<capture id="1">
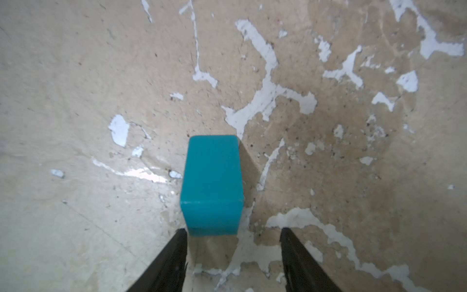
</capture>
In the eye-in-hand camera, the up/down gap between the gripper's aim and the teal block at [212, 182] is 3.6cm up.
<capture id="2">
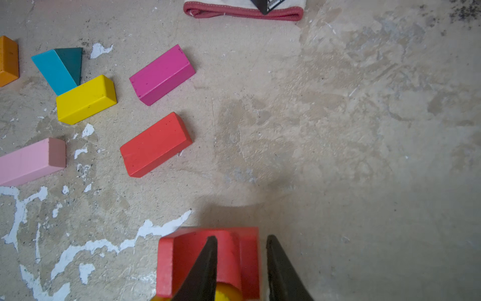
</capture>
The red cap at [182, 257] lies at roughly 10.6cm from the camera.
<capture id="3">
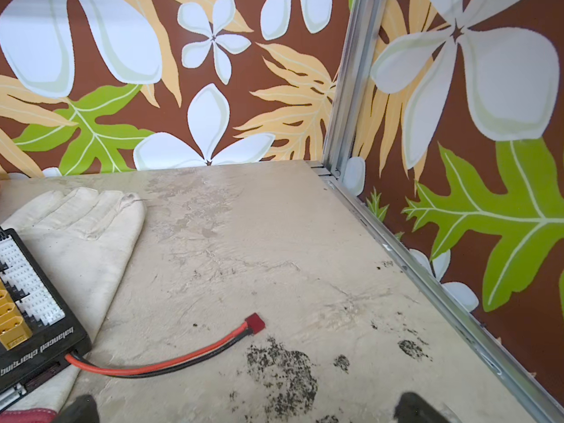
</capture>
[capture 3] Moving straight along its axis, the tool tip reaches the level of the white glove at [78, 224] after 22.0cm.
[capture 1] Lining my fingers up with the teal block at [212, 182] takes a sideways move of 0.9cm left.
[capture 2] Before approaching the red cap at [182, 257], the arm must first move 3.5cm left and 1.7cm down.
